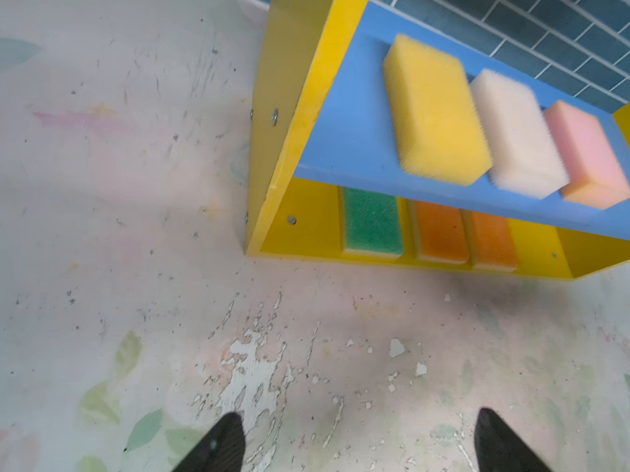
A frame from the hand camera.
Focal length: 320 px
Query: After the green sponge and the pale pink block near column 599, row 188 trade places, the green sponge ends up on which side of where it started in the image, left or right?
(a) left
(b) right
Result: b
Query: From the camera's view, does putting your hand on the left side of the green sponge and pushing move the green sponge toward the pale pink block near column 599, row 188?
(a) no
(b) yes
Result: b
